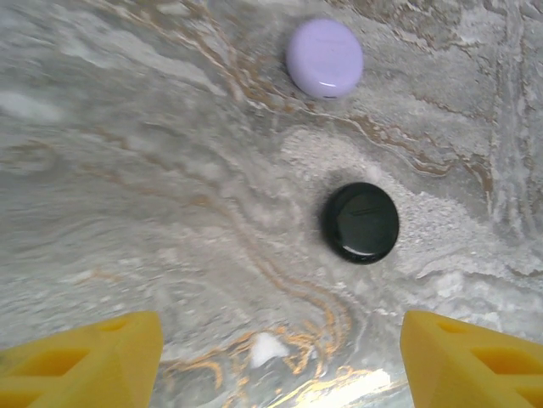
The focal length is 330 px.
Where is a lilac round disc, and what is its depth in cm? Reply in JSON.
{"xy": [325, 59], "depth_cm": 19.8}
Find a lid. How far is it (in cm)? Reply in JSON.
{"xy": [361, 220], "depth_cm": 19.5}
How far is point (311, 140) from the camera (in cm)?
21.0
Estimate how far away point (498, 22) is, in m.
0.271
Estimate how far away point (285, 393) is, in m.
0.187
